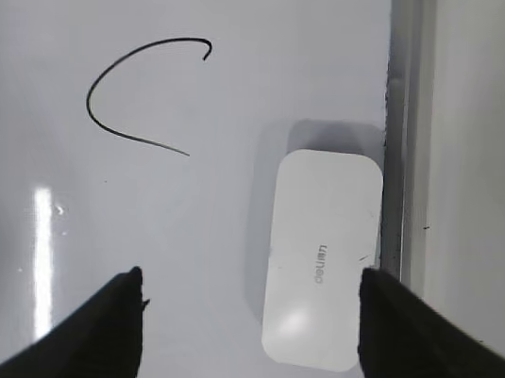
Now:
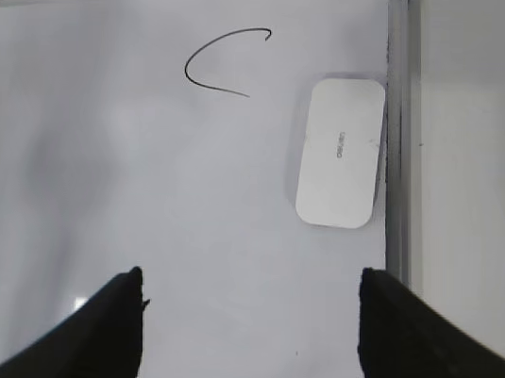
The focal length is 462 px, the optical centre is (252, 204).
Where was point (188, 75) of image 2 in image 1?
[93, 115]
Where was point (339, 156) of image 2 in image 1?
[318, 282]
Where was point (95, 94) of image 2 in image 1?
out of view
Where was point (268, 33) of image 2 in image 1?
[207, 48]
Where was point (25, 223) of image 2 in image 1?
out of view
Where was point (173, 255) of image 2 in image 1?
hidden
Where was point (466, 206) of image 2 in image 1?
[483, 322]
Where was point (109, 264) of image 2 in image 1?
out of view
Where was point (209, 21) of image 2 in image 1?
[114, 21]
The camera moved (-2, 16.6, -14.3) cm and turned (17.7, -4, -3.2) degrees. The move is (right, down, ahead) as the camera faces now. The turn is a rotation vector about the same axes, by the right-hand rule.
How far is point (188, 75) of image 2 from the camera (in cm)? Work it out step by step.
Same point in image 1: (93, 115)
Lens distortion: small
Without the rotation = (93, 115) rotated by (-17.7, 4, 3.2) degrees = (131, 252)
Disparity in y = 252 - 75 = 177 px
Pixels from centre = 252 - 204 = 48 px
Depth = (focal length × move down - pixels from centre × move ahead) / disparity = (462 × 16.6 - 48 × (-14.3)) / 177 = (7669.2 - (-686.4)) / 177 = 8355.6 / 177 = 47.2 cm
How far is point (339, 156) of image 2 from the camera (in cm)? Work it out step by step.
Same point in image 1: (318, 282)
Lens distortion: small
Without the rotation = (318, 282) rotated by (-17.7, 4, 3.2) degrees = (351, 450)
Disparity in y = 450 - 156 = 294 px
Pixels from centre = 450 - 204 = 246 px
Depth = (focal length × move down - pixels from centre × move ahead) / disparity = (462 × 16.6 - 246 × (-14.3)) / 294 = (7669.2 - (-3517.8)) / 294 = 11187 / 294 = 38.1 cm
